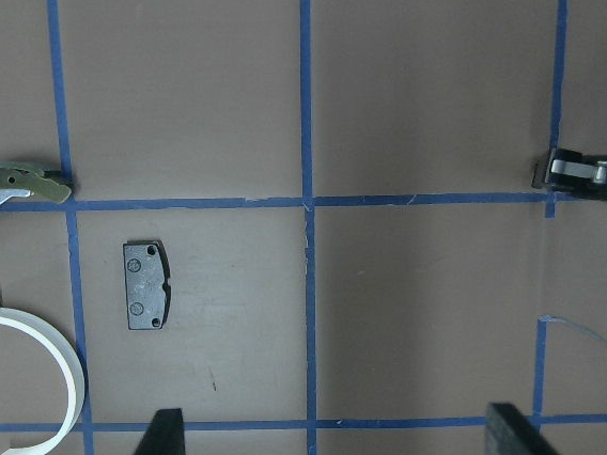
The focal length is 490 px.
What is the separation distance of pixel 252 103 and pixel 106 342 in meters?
0.29

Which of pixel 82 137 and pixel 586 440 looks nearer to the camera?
pixel 82 137

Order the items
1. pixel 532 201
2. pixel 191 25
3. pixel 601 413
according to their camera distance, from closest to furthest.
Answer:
pixel 191 25 → pixel 532 201 → pixel 601 413

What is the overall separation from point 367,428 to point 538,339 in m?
0.20

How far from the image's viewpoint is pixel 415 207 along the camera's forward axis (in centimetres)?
49.6

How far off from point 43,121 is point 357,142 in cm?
30.6

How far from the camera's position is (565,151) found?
45.3 cm

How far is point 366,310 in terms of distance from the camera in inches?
20.03

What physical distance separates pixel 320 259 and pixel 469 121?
199mm

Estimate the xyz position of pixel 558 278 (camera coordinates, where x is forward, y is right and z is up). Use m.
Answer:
(0.509, 0.260, -0.052)

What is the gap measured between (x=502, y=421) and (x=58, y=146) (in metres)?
0.47

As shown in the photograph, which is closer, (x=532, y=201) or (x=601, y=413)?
(x=532, y=201)

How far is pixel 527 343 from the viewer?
0.52 m

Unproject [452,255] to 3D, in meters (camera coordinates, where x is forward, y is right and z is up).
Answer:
(0.503, 0.151, -0.029)

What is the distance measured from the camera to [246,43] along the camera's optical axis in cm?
47.0

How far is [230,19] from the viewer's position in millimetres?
467

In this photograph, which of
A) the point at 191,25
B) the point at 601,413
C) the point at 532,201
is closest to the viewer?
the point at 191,25

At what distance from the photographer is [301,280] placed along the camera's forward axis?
50.3cm

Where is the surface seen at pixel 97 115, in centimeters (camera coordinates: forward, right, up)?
(47.6, -19.9, 10.8)

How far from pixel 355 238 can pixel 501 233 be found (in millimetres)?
147

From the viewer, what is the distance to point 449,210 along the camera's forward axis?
1.630 feet

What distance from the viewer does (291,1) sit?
46.6 cm

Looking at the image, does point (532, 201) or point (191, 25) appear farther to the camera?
point (532, 201)
